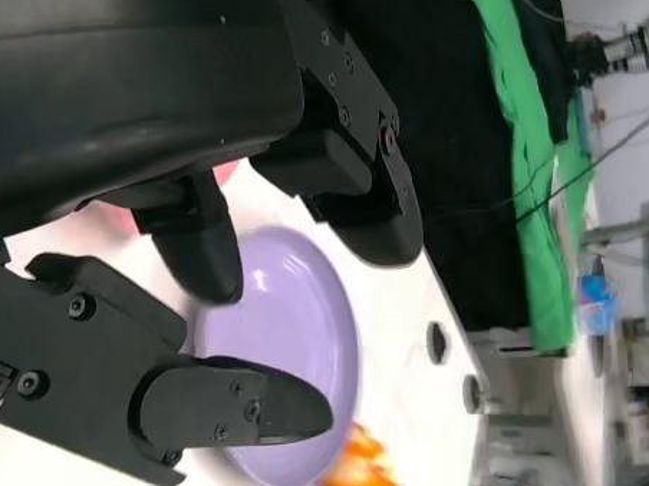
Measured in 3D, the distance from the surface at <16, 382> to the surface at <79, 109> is 41 mm.
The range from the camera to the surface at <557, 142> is 1231 mm.
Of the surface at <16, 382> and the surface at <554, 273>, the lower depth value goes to the surface at <16, 382>.
